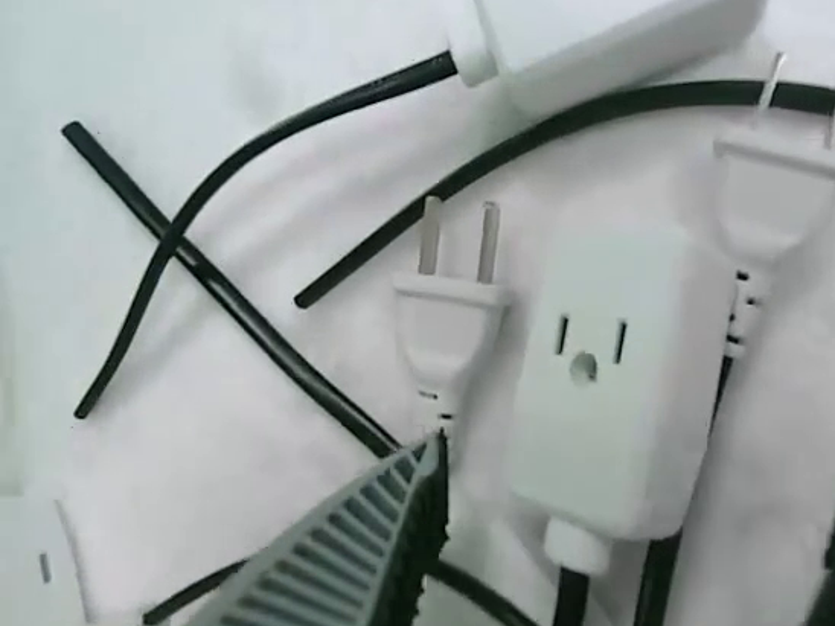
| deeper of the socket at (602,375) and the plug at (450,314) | The plug. |
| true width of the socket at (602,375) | 3.2 centimeters. |
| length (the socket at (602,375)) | 5.8 centimeters. |
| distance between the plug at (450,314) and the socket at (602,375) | 3.6 centimeters. |
